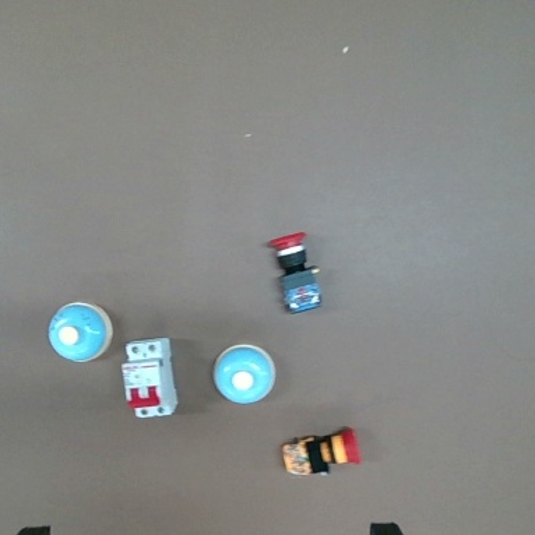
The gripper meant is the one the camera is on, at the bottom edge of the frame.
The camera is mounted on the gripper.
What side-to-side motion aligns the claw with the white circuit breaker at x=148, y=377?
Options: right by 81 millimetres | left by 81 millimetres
left by 81 millimetres
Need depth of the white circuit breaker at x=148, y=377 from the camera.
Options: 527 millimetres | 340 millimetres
527 millimetres
